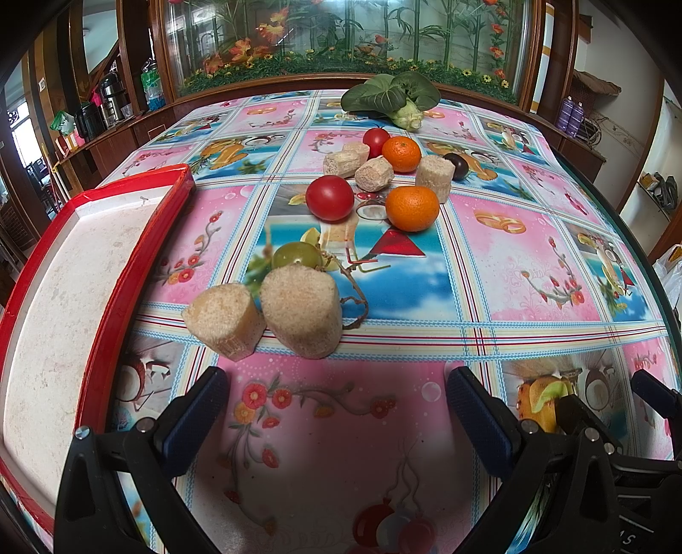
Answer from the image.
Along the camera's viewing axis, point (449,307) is one hundred thirty-four millimetres out.
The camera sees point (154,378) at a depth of one hundred seven millimetres.
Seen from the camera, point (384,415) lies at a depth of one hundred two millimetres.
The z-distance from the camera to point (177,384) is one hundred seven millimetres.
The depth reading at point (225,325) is ninety-seven millimetres.
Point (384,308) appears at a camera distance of one hundred thirty-four millimetres.
